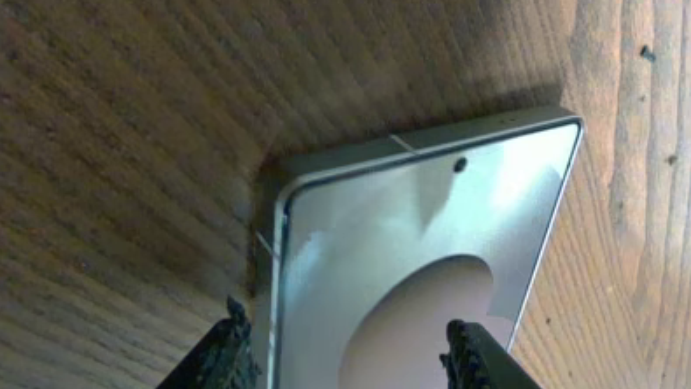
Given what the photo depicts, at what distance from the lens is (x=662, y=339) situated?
12.50 inches

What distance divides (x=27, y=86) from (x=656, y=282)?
27.2 cm

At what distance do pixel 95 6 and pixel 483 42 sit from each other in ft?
0.241

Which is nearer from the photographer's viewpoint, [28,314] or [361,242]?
[28,314]

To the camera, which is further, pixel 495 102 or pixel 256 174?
pixel 495 102

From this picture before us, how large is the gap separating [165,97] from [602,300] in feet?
0.668

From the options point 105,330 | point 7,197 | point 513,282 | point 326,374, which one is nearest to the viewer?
point 7,197

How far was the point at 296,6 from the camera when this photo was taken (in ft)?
0.279

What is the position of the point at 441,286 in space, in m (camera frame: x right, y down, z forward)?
(0.022, 0.021, 0.132)

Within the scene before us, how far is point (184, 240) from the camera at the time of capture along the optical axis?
0.313 feet

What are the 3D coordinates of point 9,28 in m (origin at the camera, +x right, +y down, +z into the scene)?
(-0.039, -0.019, 0.066)

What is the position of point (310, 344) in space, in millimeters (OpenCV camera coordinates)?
(-7, 30, 116)

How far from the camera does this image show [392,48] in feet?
0.328

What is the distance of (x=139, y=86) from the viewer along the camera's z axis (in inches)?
3.06

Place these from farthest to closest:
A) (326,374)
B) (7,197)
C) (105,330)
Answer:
(326,374) > (105,330) > (7,197)

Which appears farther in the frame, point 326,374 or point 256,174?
point 326,374

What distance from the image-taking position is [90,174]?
0.264 feet

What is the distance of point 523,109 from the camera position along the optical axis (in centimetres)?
13.2

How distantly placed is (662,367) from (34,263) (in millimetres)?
373

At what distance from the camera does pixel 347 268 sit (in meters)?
0.110

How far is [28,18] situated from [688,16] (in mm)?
167

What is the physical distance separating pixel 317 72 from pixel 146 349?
0.057 metres

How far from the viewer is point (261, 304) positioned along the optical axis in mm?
109
